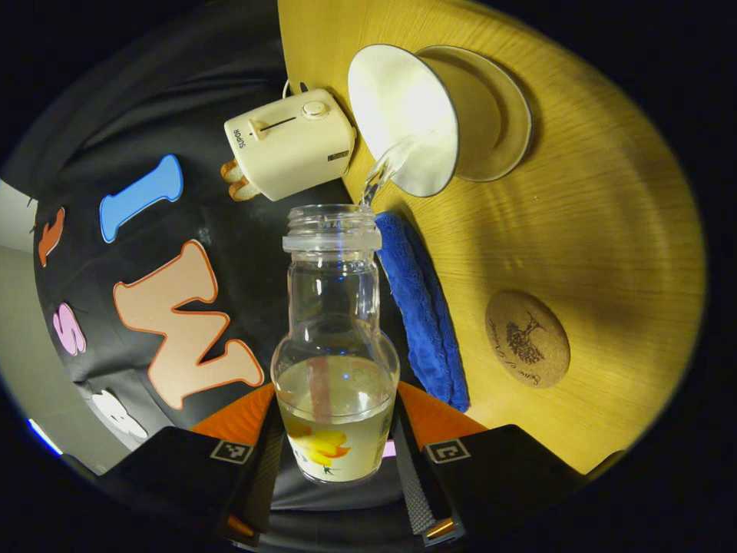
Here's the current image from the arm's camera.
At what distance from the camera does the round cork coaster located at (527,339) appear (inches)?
6.9 in
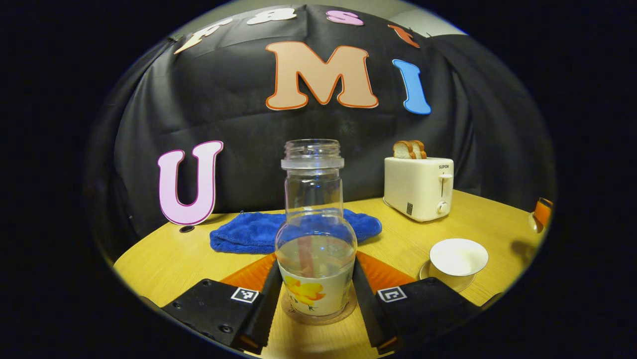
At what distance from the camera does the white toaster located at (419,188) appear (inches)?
13.9 in
